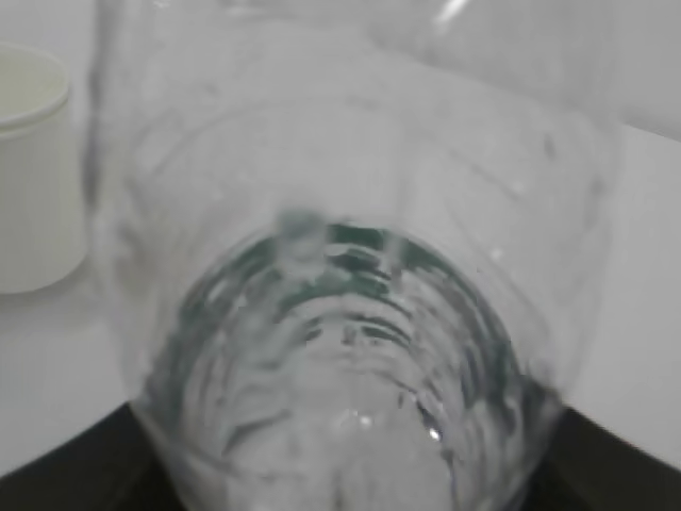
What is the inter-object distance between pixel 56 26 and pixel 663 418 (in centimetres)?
57.6

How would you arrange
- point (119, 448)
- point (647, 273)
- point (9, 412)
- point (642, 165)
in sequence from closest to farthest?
point (119, 448)
point (9, 412)
point (647, 273)
point (642, 165)

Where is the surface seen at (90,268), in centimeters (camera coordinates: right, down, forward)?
(-14.4, 1.8, 30.0)

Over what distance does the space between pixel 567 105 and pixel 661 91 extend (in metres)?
0.068

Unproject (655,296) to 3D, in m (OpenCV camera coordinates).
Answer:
(0.183, 0.035, 0.308)

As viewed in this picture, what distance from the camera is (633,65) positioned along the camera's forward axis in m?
0.410

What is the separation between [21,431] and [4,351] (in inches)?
1.88

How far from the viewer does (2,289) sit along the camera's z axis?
273 mm

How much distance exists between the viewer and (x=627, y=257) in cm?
33.0

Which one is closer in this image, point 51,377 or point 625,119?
point 51,377

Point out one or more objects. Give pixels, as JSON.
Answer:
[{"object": "cup", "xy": [32, 171]}, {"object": "ribbed bottle", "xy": [351, 267]}]

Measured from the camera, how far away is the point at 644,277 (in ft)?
1.043

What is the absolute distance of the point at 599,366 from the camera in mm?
272

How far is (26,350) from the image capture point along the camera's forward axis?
263 millimetres

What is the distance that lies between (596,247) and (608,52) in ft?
0.569

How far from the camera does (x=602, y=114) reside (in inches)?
16.96

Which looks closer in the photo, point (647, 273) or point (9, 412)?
point (9, 412)

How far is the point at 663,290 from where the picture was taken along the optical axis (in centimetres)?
31.2
